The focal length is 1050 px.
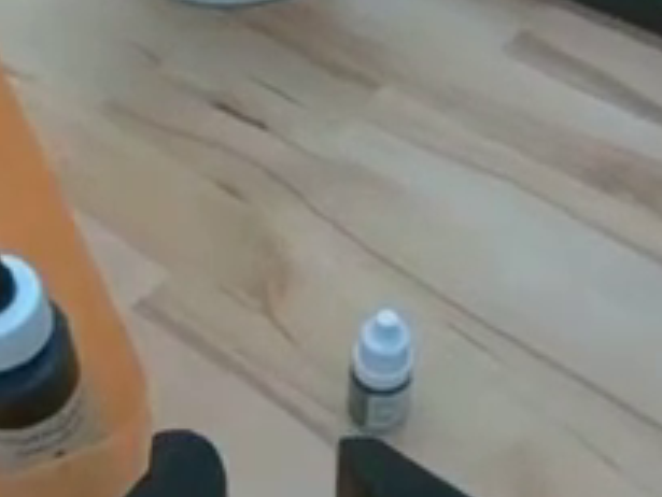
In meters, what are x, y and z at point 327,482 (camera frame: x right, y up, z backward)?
(-0.002, -0.074, -0.332)

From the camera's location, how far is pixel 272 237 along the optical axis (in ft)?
1.311

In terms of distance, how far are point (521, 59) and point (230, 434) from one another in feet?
0.722

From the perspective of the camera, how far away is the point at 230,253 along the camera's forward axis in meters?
0.395

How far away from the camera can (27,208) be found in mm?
408

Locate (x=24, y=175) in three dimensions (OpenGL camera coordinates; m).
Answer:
(-0.126, 0.030, -0.419)

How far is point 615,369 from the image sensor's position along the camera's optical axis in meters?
0.363

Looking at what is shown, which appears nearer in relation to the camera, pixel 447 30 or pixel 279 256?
pixel 279 256

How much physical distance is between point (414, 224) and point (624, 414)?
104 millimetres

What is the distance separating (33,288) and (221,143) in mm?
190

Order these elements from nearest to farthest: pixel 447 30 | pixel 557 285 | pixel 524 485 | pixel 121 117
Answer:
pixel 524 485 → pixel 557 285 → pixel 121 117 → pixel 447 30

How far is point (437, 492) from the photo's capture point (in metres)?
0.092

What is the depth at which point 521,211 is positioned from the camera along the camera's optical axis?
41.0 cm

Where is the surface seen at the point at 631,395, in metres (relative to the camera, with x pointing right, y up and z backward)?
(0.096, -0.048, -0.356)

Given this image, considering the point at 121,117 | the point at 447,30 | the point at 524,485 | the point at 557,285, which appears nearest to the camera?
the point at 524,485

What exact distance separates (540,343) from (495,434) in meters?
0.041

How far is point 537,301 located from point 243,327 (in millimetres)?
104

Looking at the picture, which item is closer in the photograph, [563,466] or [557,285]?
[563,466]

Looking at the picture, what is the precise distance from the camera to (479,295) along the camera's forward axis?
38.3 centimetres

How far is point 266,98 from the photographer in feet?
1.480

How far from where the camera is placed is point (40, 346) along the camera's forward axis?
0.255 meters

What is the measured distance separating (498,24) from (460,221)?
0.397 feet
